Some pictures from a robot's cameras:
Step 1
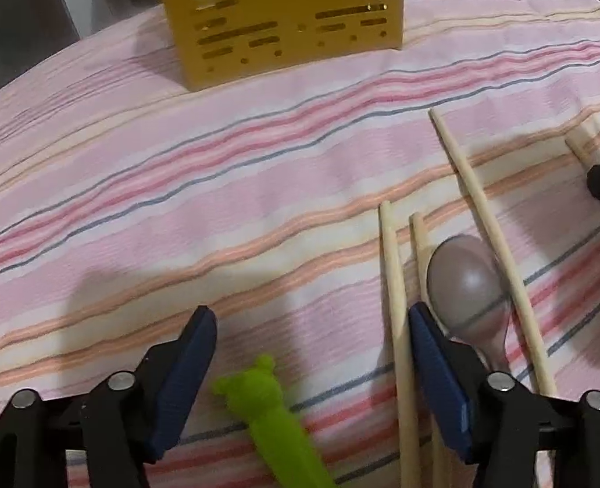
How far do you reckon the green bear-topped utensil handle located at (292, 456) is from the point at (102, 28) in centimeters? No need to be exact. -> 161
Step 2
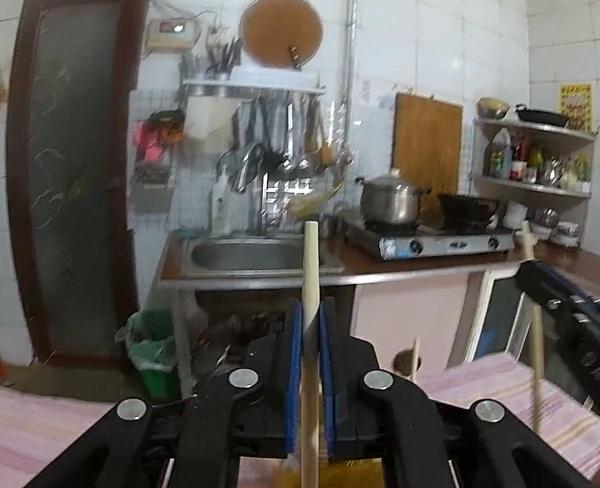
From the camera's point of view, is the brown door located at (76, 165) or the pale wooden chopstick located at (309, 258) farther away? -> brown door
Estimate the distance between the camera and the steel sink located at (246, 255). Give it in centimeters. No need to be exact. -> 126
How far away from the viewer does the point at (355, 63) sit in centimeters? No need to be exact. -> 152
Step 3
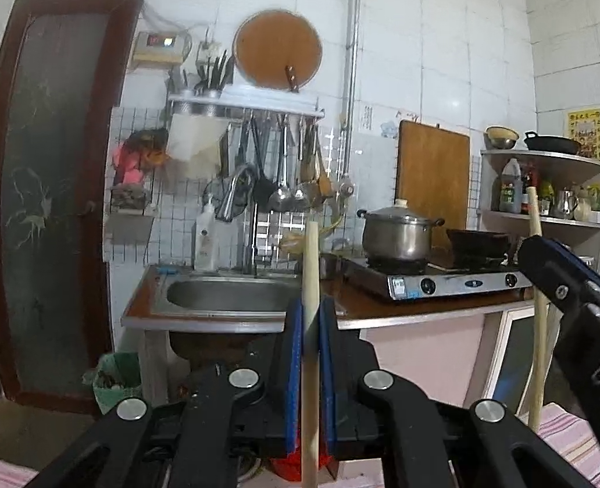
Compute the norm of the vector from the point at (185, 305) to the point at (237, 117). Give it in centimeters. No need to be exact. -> 73
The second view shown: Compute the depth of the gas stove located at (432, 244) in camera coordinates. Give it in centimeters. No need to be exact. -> 127
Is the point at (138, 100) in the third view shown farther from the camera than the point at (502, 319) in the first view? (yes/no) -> yes
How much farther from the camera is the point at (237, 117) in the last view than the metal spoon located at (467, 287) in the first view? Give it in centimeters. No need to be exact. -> 116
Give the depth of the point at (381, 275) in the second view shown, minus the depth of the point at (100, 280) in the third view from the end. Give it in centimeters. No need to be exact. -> 100
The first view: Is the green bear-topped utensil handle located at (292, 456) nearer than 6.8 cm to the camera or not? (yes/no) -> no
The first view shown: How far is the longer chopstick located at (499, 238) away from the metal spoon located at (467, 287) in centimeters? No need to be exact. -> 4
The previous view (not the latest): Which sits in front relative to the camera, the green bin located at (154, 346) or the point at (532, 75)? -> green bin located at (154, 346)
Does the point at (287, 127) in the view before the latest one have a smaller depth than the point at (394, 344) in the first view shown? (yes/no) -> no
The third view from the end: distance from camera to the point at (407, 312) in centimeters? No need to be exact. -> 12
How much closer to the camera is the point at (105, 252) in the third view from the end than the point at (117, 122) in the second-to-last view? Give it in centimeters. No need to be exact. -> 118
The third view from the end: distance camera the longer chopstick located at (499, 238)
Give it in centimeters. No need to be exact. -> 13
